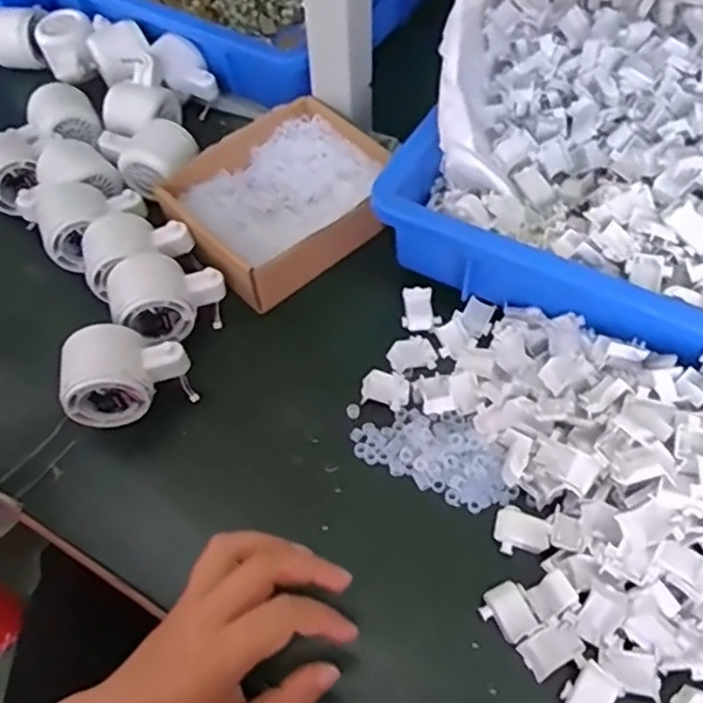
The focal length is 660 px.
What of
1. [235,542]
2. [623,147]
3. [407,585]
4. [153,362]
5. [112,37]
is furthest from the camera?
[112,37]

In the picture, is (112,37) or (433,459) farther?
(112,37)

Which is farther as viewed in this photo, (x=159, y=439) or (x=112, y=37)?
(x=112, y=37)

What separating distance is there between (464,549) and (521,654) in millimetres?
67

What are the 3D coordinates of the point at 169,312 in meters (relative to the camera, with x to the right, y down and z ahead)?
(-0.134, -0.029, 0.490)

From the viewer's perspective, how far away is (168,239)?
20.41 inches

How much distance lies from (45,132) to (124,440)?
1.030ft

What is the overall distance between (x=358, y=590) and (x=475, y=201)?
28.6cm

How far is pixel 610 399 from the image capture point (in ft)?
1.360

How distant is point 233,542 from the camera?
1.164 ft

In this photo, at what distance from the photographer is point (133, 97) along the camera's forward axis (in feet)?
1.994

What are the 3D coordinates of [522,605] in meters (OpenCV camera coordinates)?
(0.099, 0.147, 0.385)

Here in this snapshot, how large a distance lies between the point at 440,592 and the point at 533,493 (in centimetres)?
8.7

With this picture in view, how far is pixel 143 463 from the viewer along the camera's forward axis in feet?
1.521

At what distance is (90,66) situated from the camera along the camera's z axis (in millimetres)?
682

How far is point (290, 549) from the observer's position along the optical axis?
14.08 inches

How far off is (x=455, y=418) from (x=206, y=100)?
0.417 metres

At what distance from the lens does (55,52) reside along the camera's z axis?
68.6cm

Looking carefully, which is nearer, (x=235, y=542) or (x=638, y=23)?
(x=235, y=542)

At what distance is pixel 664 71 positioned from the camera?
49.7 centimetres

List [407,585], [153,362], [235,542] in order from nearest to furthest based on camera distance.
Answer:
[235,542]
[407,585]
[153,362]

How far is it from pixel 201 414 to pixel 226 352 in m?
0.056

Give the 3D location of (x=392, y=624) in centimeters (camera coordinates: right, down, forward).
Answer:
(2.5, 16.7, 40.5)
